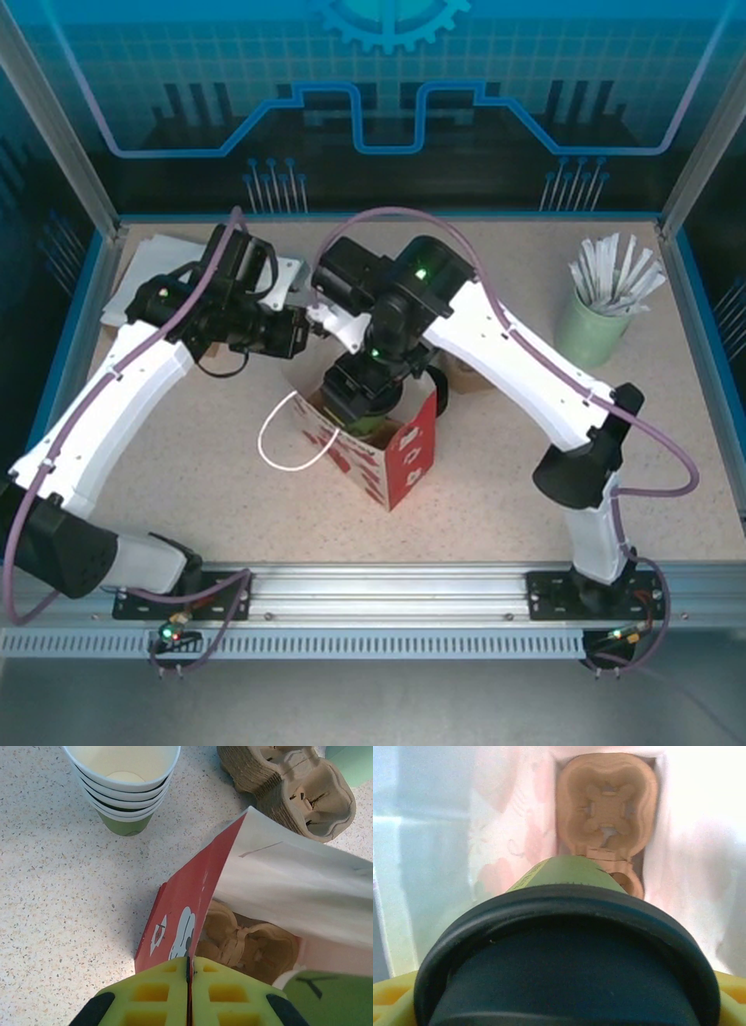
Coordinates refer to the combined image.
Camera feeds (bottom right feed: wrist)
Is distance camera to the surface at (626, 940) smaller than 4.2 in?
yes
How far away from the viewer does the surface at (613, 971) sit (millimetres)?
Roughly 48 mm.
